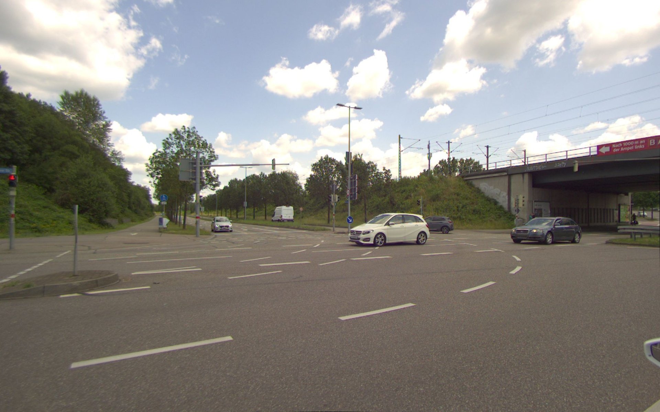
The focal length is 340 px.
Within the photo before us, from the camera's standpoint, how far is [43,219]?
2500cm

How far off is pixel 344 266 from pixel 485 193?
4045 centimetres

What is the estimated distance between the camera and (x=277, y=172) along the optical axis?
73.3 meters

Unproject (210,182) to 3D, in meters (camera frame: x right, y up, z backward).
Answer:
(-12.46, 2.51, -34.60)

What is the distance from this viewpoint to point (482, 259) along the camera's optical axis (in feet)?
34.3

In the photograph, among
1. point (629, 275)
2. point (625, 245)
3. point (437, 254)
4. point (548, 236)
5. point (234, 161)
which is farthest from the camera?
point (234, 161)

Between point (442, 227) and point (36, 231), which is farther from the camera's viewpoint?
point (442, 227)

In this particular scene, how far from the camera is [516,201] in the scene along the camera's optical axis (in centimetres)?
3336

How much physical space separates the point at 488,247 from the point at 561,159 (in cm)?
2751

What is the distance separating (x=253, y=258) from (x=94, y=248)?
30.5ft

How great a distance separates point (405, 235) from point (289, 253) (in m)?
7.20

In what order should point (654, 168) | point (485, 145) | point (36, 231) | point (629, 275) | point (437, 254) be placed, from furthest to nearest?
1. point (485, 145)
2. point (654, 168)
3. point (36, 231)
4. point (437, 254)
5. point (629, 275)

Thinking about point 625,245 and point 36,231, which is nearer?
point 625,245

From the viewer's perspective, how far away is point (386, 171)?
2009 inches

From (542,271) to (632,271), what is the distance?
2.45 meters

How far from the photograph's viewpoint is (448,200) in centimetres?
4216

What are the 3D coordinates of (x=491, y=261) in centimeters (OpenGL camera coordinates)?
(480, -154, -1025)

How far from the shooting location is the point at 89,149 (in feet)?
136

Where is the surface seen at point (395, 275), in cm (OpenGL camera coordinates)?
(144, -146, -770)

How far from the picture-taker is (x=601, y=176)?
116ft

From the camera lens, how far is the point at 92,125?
139ft

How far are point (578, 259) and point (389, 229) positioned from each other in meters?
7.39

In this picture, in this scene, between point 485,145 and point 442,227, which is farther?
point 485,145
